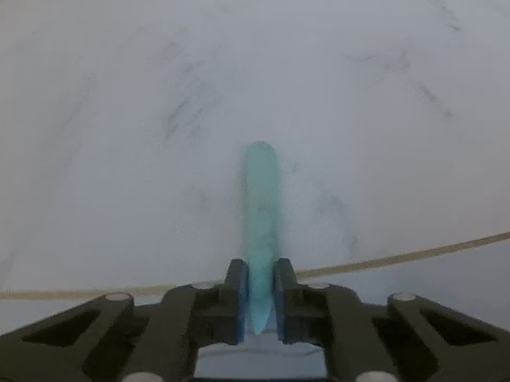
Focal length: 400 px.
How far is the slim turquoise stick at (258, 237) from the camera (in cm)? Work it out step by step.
Physical span ≈ 1.4 cm
Endpoints: (245, 237), (278, 237)
Span in pixels = 278 − 245 = 33 px
Distance from the camera = focal length × physical span / span in pixels = 400 × 1.4 / 33 = 17.0 cm
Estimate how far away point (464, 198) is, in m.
0.192
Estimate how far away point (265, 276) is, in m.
0.148
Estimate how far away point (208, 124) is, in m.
0.210
